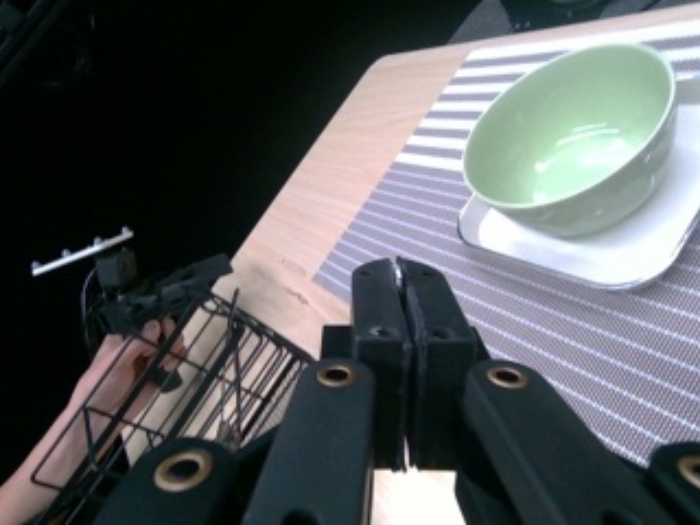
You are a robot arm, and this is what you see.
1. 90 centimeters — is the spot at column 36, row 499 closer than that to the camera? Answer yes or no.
yes
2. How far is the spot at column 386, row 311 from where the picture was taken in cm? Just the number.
8.8
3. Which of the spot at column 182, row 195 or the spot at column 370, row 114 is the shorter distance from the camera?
spot at column 370, row 114
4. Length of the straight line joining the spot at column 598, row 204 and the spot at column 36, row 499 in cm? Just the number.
53.6
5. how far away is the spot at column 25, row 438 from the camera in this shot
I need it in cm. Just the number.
113.0
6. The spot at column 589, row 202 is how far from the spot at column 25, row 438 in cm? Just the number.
134.6
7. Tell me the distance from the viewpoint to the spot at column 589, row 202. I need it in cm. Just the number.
25.1
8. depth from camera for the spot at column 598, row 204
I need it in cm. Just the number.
25.6
